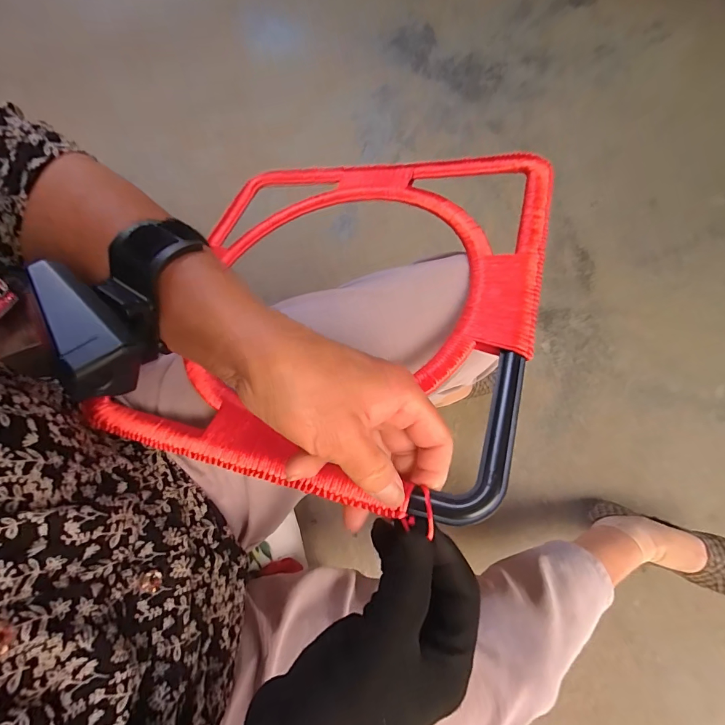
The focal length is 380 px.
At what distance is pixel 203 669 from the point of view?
259 millimetres

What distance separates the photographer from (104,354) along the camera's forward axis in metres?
0.17

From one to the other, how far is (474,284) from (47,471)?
29.3cm

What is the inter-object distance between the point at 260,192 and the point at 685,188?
103.2 cm

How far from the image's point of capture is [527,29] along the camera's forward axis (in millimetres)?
1129

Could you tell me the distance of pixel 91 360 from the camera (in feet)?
0.54

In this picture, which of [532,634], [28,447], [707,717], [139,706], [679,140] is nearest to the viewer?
[28,447]

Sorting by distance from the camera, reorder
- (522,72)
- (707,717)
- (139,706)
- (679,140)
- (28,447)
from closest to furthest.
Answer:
(28,447)
(139,706)
(707,717)
(679,140)
(522,72)

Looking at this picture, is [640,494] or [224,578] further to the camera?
[640,494]

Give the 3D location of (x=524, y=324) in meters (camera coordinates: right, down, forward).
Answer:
(0.110, -0.026, 0.262)

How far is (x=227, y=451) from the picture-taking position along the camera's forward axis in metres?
0.27

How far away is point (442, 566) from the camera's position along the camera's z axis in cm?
20.6

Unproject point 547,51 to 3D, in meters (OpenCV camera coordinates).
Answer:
(0.533, -0.897, 1.105)

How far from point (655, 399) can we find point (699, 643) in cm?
43.4

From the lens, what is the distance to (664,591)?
2.298 feet

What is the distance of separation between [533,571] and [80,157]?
0.58 m

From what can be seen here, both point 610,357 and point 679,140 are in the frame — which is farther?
point 679,140

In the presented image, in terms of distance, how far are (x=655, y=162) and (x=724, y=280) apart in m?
0.33

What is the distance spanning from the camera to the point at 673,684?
66.9 centimetres

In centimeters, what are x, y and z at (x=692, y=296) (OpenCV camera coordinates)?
(72.0, -14.3, 83.6)

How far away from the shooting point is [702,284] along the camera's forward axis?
33.30 inches

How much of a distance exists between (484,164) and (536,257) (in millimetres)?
133

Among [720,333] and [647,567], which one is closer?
[647,567]
